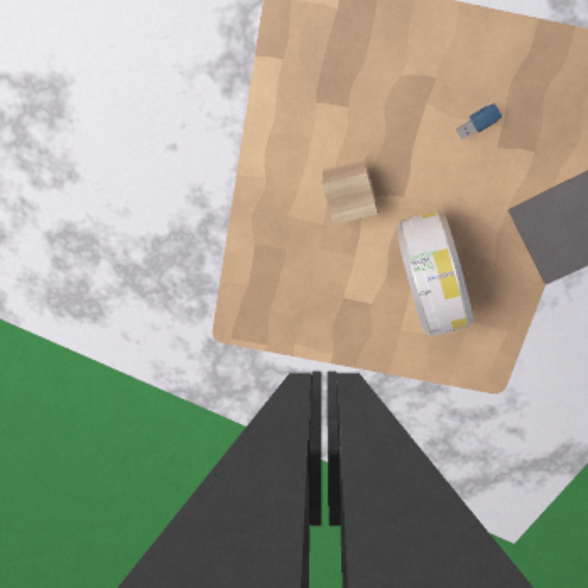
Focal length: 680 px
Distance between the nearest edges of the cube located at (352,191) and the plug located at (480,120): 6.7cm
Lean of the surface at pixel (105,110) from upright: 90 deg
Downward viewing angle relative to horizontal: 61 deg
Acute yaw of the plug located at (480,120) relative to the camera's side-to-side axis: 34 deg
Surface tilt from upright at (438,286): 75 deg
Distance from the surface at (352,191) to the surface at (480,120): 10.1cm
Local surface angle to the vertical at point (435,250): 43 deg
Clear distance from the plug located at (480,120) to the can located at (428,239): 5.3cm
